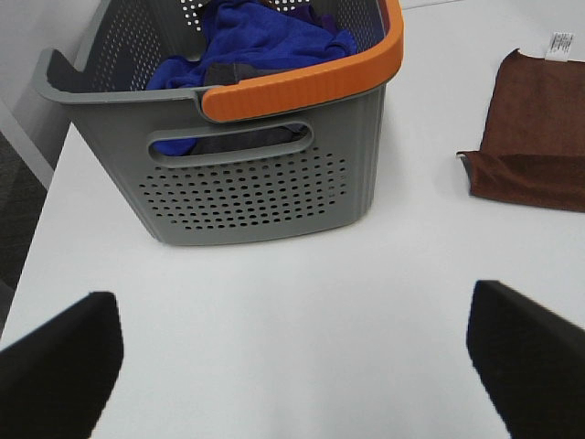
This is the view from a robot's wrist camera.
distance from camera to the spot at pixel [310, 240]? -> 43.7 cm.
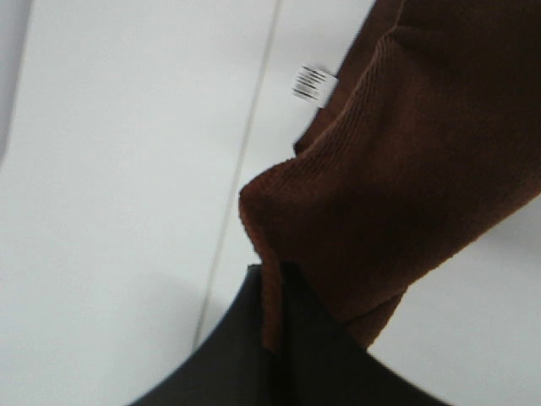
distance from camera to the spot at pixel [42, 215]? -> 67.6 cm.
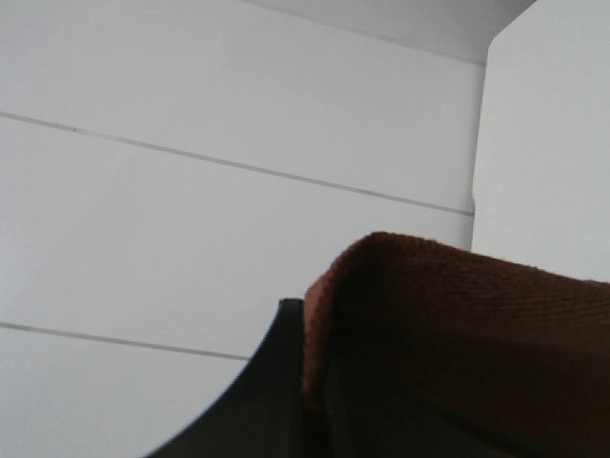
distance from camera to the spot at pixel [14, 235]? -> 101.1 cm.
